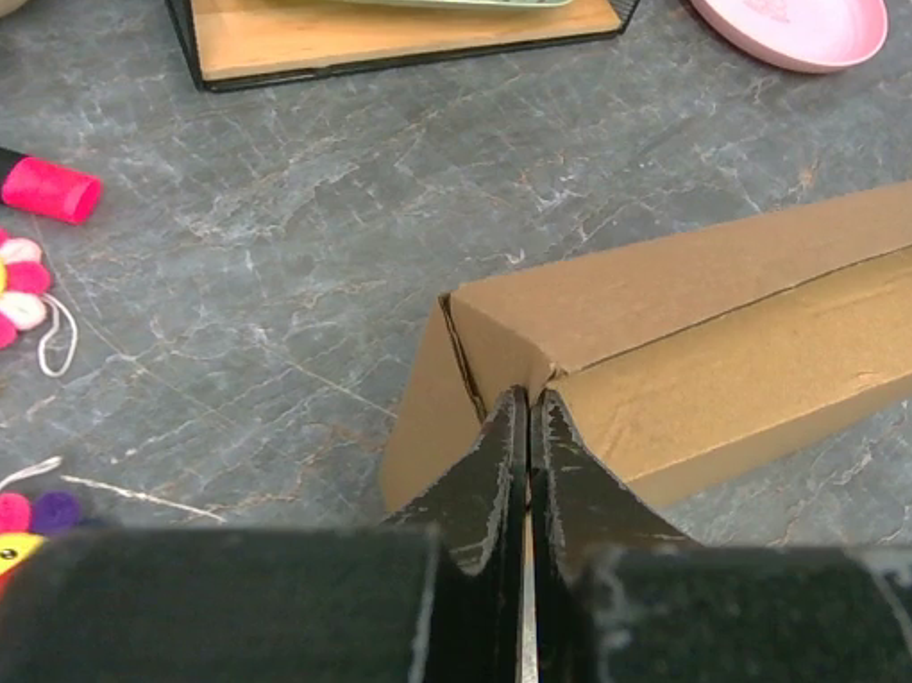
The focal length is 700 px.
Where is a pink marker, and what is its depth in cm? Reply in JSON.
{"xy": [15, 179], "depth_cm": 32.4}
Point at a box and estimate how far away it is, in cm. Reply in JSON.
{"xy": [705, 353], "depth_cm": 20.3}
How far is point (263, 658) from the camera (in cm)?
3.1
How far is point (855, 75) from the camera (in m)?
0.587
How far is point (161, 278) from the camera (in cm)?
34.1
